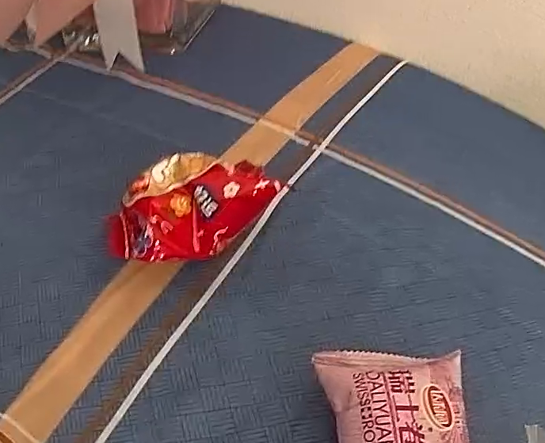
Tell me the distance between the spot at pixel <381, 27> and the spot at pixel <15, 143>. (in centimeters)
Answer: Around 29.0 cm.
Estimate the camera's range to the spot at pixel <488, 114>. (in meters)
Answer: It's about 0.351 m away.
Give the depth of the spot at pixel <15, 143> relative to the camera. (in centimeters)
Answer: 29.1 cm or so.
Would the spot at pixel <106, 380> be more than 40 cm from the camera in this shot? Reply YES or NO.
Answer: NO
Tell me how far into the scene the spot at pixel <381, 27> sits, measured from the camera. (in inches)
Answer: 15.0 in from the camera.
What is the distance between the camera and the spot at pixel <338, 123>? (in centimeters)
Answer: I'd estimate 31.5 cm.
